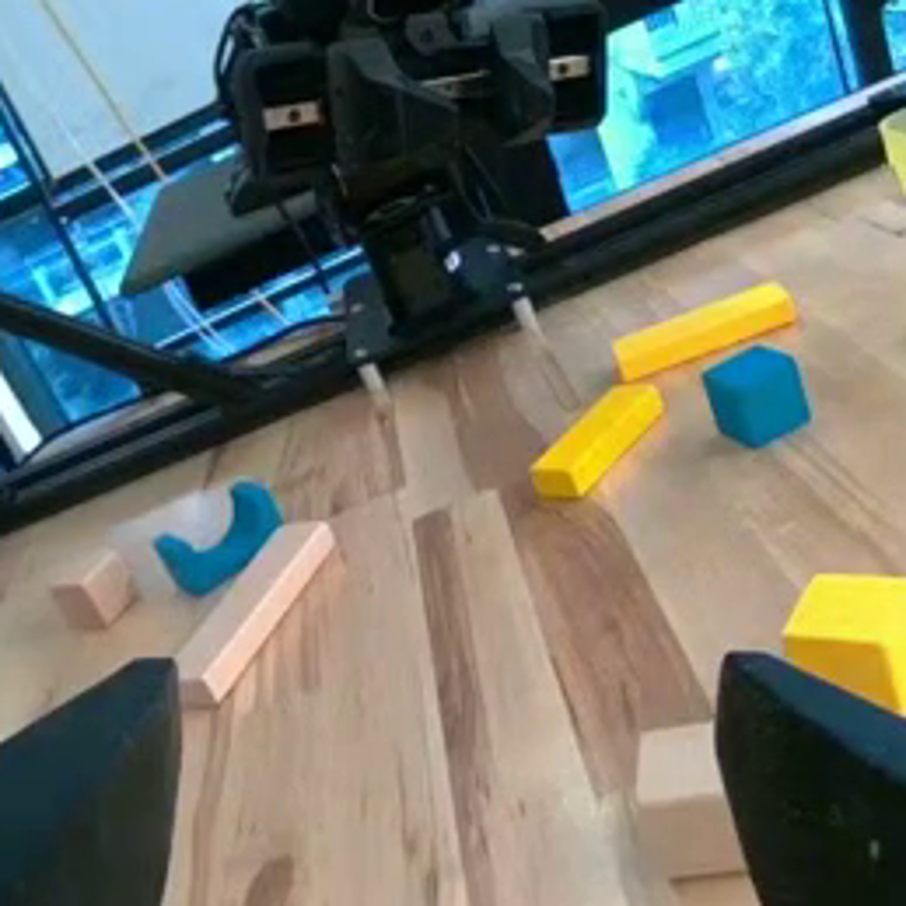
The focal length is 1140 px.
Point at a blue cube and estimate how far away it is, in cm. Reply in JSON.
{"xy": [757, 393], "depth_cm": 47.5}
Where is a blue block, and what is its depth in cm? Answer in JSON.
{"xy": [211, 568], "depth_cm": 58.2}
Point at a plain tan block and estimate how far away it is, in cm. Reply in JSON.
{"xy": [687, 823], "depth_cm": 29.5}
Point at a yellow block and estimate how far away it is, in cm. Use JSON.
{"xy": [746, 313], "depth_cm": 57.6}
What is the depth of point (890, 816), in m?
0.077
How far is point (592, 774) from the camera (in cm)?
35.5
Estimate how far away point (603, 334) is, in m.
0.667
